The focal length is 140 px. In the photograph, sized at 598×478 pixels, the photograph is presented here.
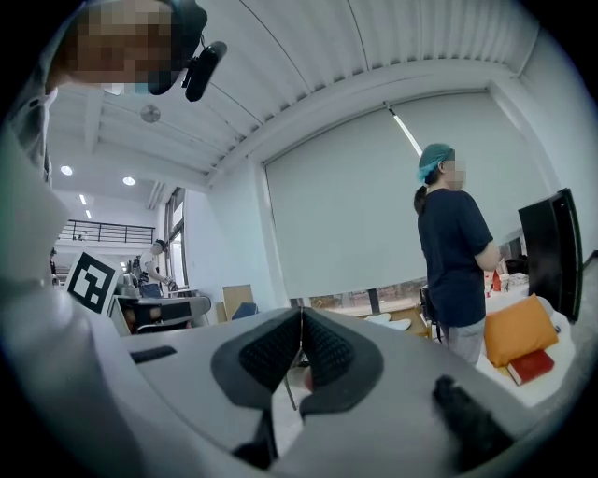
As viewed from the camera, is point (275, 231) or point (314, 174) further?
point (275, 231)

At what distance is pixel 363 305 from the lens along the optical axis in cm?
146.3

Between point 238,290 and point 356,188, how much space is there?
1829 mm

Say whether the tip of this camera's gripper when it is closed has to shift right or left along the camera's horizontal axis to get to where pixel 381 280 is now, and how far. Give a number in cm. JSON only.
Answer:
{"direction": "right", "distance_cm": 72.1}

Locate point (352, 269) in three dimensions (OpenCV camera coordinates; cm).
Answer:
(47.6, 28.2, 126.6)

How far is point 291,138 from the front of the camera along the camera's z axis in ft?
5.198

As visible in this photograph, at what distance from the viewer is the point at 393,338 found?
5.6 cm

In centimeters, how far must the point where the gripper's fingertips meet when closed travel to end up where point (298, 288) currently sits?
149.2

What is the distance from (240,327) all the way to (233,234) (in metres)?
1.943

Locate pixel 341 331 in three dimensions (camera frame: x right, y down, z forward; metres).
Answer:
(0.022, 0.052, 0.069)

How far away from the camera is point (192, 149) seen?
5.230 feet

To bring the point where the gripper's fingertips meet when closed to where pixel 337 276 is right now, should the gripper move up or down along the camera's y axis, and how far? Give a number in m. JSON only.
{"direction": "down", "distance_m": 0.314}

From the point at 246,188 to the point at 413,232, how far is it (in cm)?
194.0

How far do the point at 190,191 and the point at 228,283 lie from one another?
258.1 cm

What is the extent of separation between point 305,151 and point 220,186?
146.6 centimetres

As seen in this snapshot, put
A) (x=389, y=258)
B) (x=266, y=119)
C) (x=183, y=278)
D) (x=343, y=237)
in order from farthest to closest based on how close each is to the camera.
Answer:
(x=183, y=278) → (x=266, y=119) → (x=343, y=237) → (x=389, y=258)

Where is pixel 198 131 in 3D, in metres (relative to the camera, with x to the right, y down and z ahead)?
(-1.383, -1.449, 1.343)

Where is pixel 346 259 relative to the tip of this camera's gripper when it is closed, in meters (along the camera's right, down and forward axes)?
(0.427, 0.135, 1.194)

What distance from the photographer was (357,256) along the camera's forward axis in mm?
1253

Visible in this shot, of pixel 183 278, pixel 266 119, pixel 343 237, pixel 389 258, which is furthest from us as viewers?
pixel 183 278

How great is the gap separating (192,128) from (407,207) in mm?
2661

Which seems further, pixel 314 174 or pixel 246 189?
pixel 246 189

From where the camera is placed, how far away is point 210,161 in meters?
1.921

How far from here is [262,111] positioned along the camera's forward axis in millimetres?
1359

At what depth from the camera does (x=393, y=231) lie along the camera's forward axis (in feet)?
3.661

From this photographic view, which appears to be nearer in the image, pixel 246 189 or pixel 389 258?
pixel 389 258

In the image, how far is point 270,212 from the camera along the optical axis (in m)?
1.736
